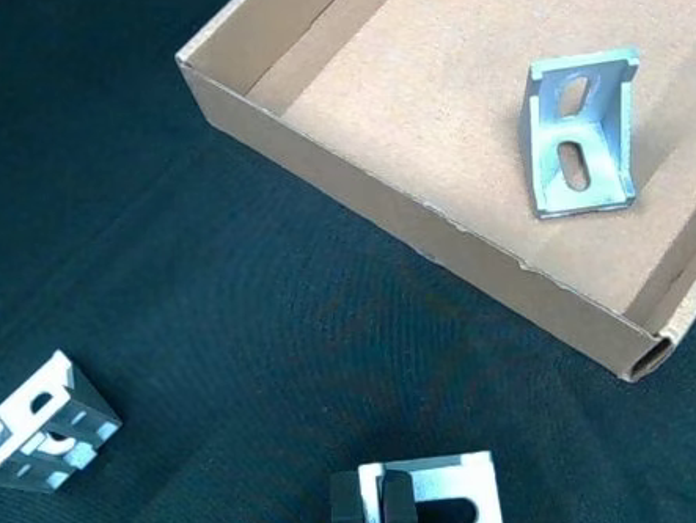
Determine the distance from the surface at (426,27) to the silver angle iron at (465,498).
21.0 cm
How far from the camera would you say the silver angle iron at (465,498) is?
15.5 cm
Measure the surface at (73,44) to the surface at (564,352), straight line.
26.7 cm
What distance is the surface at (333,66) from the camera at?
27.8 cm
What depth would a depth sensor at the camera report for the surface at (327,157)?
22.1 cm
The surface at (426,27) vs the surface at (289,427): is the first one nearer the camera? (yes/no)
no
What's the distance to the surface at (580,109) from the camera position?
23.9 cm
